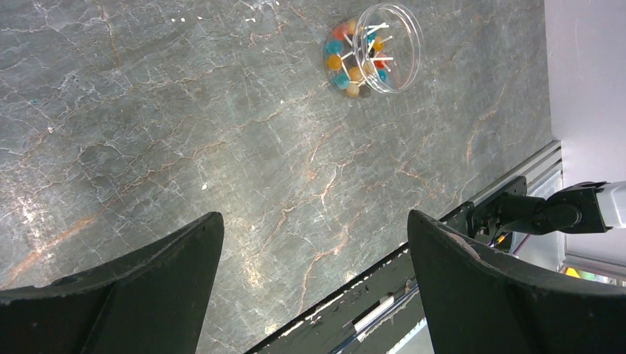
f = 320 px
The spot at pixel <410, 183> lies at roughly 41.8 centimetres from the camera.
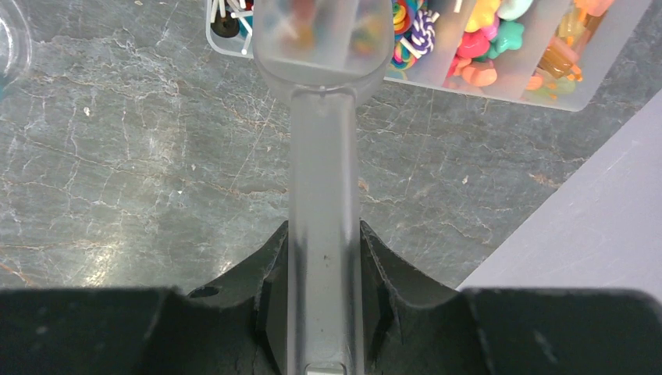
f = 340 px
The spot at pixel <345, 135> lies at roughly 13.1 centimetres from the camera.
